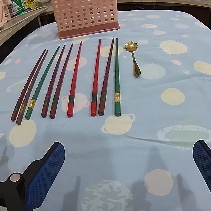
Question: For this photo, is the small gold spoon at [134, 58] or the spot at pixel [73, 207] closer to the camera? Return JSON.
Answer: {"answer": "spot at pixel [73, 207]"}

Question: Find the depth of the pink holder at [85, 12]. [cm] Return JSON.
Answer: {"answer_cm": 38.2}

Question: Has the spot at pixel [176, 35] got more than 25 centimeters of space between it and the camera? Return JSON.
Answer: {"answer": true}

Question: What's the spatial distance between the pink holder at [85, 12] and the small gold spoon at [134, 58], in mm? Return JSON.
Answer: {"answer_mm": 217}

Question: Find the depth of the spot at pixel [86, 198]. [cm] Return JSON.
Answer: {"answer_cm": 14.3}

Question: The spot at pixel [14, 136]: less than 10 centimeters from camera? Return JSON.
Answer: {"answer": false}

